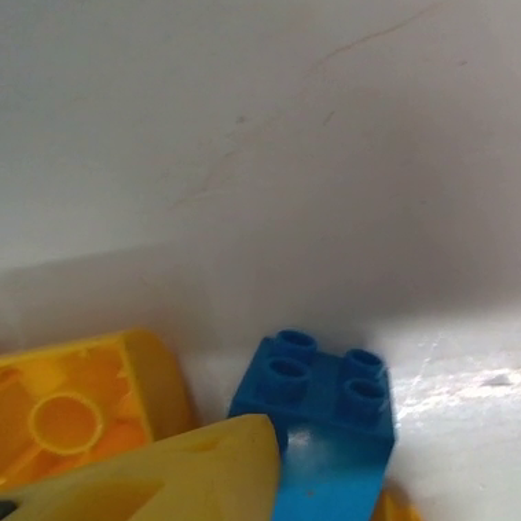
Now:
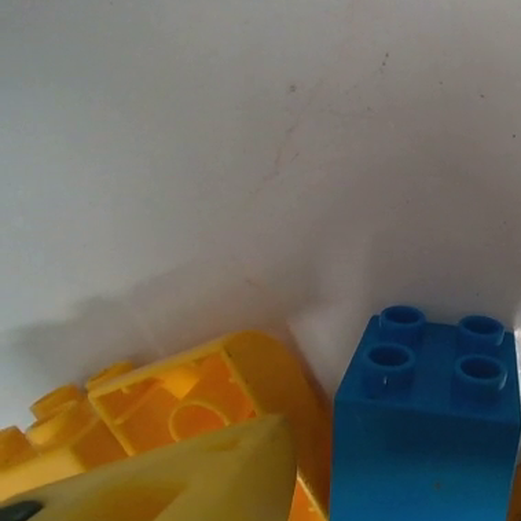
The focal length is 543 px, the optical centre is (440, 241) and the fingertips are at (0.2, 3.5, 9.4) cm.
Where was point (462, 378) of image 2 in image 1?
[350, 396]
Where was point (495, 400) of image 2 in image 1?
[375, 419]
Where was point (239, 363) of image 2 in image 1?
[134, 358]
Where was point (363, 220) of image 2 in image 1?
[276, 246]
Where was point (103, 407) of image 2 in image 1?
out of view
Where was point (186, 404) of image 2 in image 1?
[57, 396]
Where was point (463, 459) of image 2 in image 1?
[341, 466]
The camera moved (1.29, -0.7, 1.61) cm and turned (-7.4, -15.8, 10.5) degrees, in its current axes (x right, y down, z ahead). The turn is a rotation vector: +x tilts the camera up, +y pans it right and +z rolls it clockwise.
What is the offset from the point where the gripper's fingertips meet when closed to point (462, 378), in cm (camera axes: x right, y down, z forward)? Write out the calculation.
Same point in image 1: (350, 396)
Lens distortion: small
With the camera's turn undone = (350, 396) rotated by (7.4, 15.8, -10.5) degrees = (523, 322)
Disparity in x = 523 − 462 = 61 px
Pixels from centre = 523 − 440 = 83 px
Depth = (focal length × move right − pixels from centre × move ahead) ÷ disparity = (543 × 1.29 − 83 × 1.61) ÷ 61 = (700.47 − 133.63) ÷ 61 = 566.84 ÷ 61 = 9.3 cm
Right of the camera = (x − centre x) × depth ÷ focal length = (462 − 440) × 9.3 ÷ 543 = 0.4 cm
Down from the camera = (y − centre y) × depth ÷ focal length = (378 − 241) × 9.3 ÷ 543 = 2.3 cm
From the fingertips = (right, down, depth) − fingertips = (0.4, 2.3, 9.3) − (0.2, 3.5, 9.4) = (0.2, -1.2, -0.1) cm
Between the fingers? maybe
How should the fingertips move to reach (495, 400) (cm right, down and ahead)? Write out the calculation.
Same point in image 1: (375, 419)
Lens distortion: small
With the camera's turn undone = (375, 419) rotated by (7.4, 15.8, -10.5) degrees = (551, 341)
Disparity in y = 341 − 400 = -59 px
Pixels from centre = 341 − 241 = 100 px
Depth = (focal length × move down − pixels from centre × move ahead) ÷ disparity = (543 × (-0.7) − 100 × 1.61) ÷ (-59) = (-380.1 − 161) ÷ (-59) = -541.1 ÷ (-59) = 9.2 cm
Right of the camera = (x − centre x) × depth ÷ focal length = (495 − 440) × 9.2 ÷ 543 = 0.9 cm
Down from the camera = (y − centre y) × depth ÷ focal length = (400 − 241) × 9.2 ÷ 543 = 2.7 cm
From the fingertips = (right, down, depth) − fingertips = (0.9, 2.7, 9.2) − (0.2, 3.5, 9.4) = (0.7, -0.8, -0.2) cm
Between the fingers? yes
